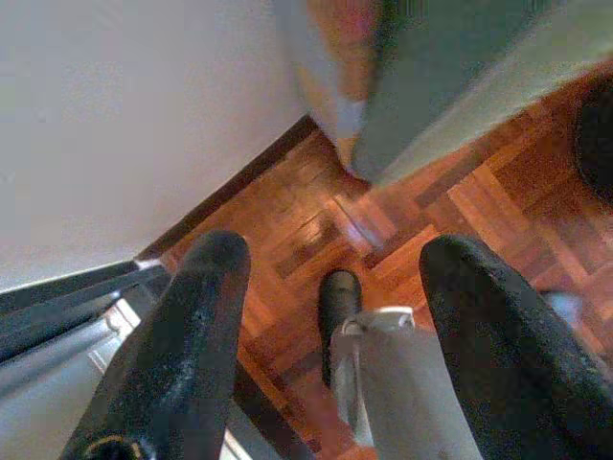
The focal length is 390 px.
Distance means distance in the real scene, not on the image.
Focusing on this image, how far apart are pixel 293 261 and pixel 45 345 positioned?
363mm

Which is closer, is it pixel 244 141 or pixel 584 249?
pixel 244 141

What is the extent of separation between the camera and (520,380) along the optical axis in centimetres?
6.2

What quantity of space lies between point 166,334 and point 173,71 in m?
0.240

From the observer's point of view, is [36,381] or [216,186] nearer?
[36,381]

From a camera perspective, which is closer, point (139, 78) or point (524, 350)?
point (524, 350)

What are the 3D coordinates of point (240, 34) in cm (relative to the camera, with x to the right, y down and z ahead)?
(-4.8, -13.9, 27.1)

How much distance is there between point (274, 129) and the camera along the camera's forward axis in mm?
527

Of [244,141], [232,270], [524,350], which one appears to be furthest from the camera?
[244,141]

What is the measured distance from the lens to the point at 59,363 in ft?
1.530

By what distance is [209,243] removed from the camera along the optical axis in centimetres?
9.2

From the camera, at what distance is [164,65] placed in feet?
0.800

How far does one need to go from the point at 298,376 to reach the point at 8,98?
0.593 meters

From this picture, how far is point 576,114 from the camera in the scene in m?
0.632

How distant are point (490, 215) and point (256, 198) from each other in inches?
15.68

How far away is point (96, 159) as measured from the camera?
284mm

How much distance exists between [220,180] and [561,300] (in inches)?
23.58

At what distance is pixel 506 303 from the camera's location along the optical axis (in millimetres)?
69

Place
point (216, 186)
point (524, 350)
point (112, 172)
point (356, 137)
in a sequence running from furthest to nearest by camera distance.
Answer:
point (216, 186) → point (356, 137) → point (112, 172) → point (524, 350)

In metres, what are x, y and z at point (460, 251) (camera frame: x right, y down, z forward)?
(0.034, 0.005, 0.088)

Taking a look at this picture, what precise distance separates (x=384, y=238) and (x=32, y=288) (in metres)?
0.491

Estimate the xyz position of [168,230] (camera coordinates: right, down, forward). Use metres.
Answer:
(-0.229, -0.002, 0.633)

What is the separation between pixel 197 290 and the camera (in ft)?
0.231
